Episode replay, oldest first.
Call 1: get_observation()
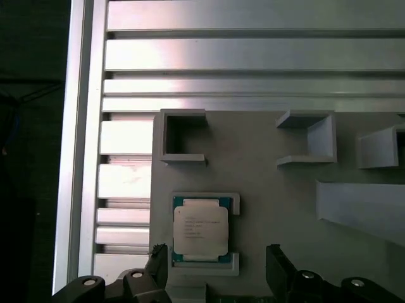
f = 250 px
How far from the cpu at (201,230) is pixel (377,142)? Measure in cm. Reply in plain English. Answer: About 15.2 cm.
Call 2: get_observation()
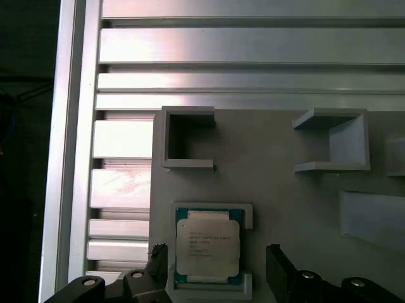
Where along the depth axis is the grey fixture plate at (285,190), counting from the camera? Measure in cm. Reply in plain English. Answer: The depth is 18.7 cm.
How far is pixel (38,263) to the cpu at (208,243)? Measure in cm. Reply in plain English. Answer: Close to 114.4 cm.
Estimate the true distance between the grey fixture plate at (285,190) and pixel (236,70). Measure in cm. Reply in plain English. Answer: 10.3 cm or so.
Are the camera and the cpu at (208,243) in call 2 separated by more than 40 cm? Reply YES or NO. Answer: NO
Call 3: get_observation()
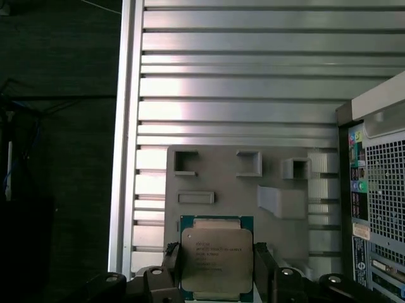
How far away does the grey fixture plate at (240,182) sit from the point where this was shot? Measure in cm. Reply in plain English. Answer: About 38.6 cm from the camera.
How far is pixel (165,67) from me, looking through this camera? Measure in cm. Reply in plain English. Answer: Around 41.6 cm.
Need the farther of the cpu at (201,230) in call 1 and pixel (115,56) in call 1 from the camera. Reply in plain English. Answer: Pixel (115,56) in call 1 is the farther one.
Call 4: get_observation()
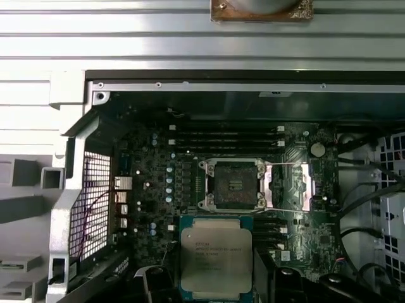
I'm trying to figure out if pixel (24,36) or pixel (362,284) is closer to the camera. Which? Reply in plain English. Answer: Pixel (362,284) is in front.
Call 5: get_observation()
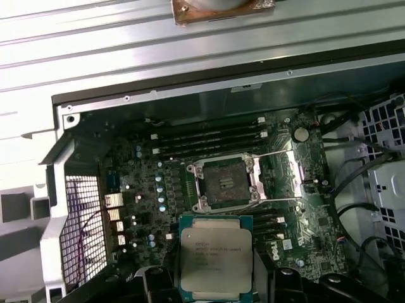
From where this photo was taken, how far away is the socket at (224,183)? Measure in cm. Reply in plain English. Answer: Depth: 34.7 cm.
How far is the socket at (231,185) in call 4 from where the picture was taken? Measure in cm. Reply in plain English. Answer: The camera is 34.8 cm from the socket at (231,185) in call 4.
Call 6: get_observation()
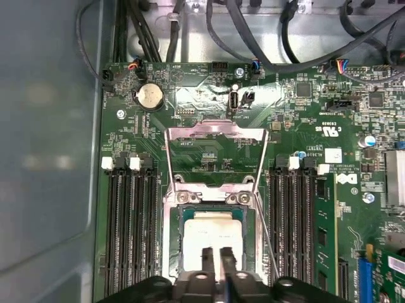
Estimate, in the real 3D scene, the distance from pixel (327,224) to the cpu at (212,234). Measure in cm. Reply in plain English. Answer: 7.9 cm
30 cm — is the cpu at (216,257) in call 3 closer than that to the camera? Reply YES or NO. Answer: YES
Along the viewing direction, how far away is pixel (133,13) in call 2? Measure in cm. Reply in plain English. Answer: Looks like 21.3 cm.
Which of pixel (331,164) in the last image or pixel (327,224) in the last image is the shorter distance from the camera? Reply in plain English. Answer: Pixel (327,224) in the last image is in front.
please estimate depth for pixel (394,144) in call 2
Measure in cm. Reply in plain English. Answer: Maybe 18.0 cm.
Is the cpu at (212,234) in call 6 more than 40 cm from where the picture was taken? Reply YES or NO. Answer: NO
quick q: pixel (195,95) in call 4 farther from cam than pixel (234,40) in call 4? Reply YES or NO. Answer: NO
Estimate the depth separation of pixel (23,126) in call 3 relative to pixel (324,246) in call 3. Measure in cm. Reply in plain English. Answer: My estimate is 83.6 cm.
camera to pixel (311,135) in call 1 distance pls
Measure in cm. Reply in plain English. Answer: Roughly 20.8 cm.
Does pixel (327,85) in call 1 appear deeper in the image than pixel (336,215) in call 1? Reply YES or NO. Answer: YES
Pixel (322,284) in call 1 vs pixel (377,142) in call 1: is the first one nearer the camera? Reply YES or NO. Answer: YES
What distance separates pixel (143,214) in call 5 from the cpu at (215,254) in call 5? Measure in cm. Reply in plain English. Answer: They're about 21.6 cm apart.
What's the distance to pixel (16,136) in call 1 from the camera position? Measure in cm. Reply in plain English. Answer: Close to 110.5 cm.
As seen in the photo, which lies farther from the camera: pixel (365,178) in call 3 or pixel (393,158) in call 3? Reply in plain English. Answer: Pixel (365,178) in call 3, I'd say.
